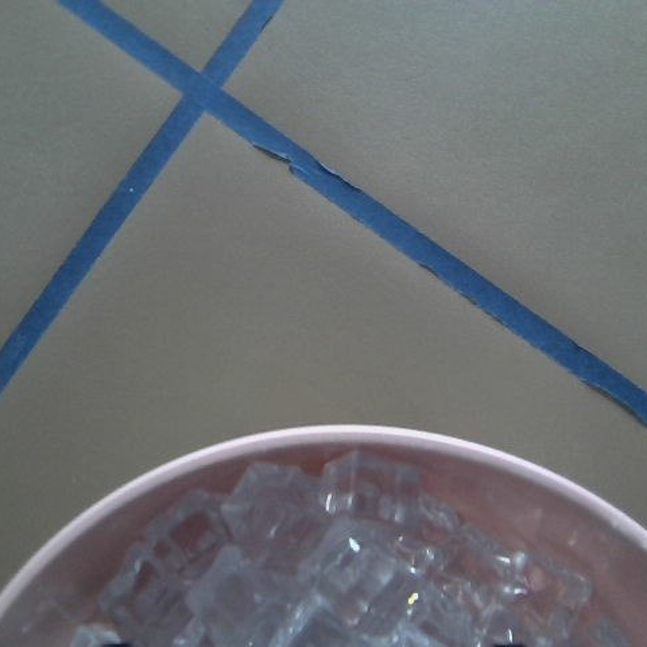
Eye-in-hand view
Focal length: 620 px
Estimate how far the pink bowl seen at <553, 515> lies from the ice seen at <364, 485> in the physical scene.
0.049 meters
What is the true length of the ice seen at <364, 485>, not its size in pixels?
0.030 meters
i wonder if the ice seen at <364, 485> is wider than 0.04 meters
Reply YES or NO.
NO
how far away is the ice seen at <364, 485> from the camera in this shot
0.180 meters
